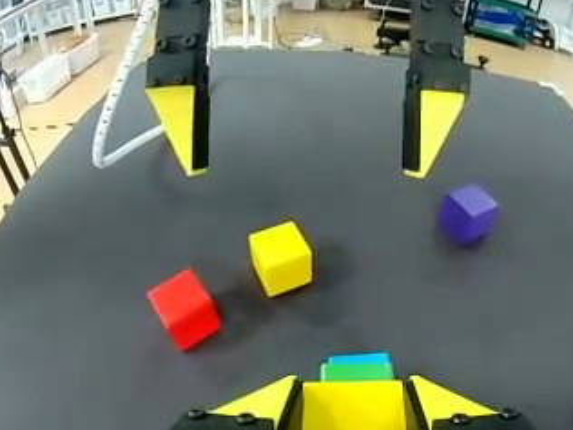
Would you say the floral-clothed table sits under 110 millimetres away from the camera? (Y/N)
I can't spot any floral-clothed table.

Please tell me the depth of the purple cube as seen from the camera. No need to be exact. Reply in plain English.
The distance from the camera to the purple cube is 250 millimetres.

